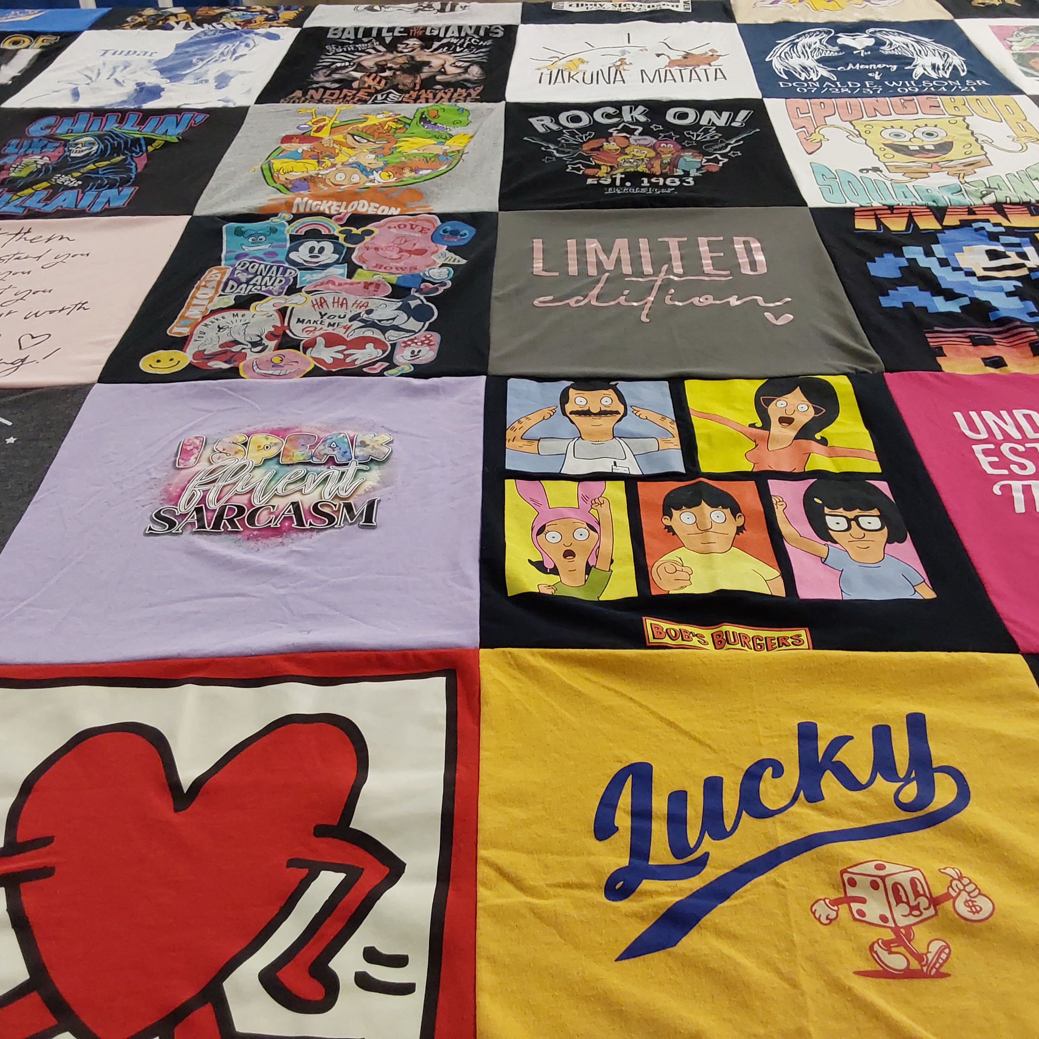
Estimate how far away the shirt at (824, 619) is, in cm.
91.2
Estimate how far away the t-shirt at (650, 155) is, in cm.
147.5
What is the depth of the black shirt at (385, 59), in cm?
176.6
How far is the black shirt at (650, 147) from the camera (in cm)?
147.5
